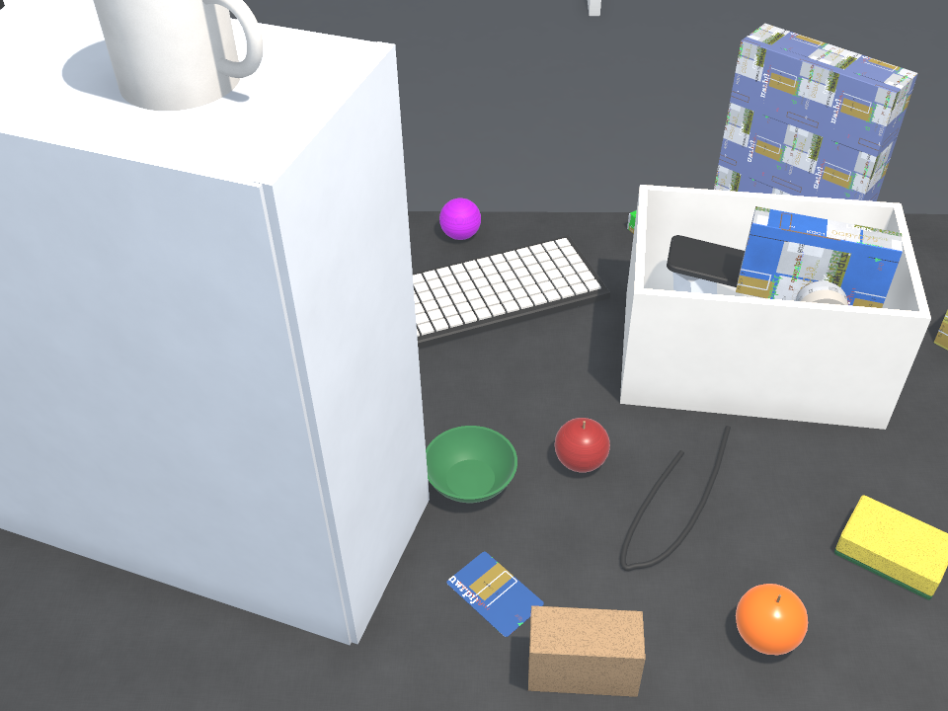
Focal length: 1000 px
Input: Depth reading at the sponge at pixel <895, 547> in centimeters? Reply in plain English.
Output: About 98.4 centimetres.
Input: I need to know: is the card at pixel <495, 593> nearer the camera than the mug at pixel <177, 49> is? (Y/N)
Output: N
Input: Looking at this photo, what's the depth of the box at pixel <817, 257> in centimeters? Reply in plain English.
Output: I'd estimate 106.3 centimetres.
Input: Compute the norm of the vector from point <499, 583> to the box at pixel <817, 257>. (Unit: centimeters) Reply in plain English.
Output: The distance is about 47.8 centimetres.
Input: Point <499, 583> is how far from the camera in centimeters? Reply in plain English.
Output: Around 99.9 centimetres.
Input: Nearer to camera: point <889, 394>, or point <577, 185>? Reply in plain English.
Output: It looks like point <889, 394> is nearer.
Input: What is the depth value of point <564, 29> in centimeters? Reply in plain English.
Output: I'd estimate 314.9 centimetres.
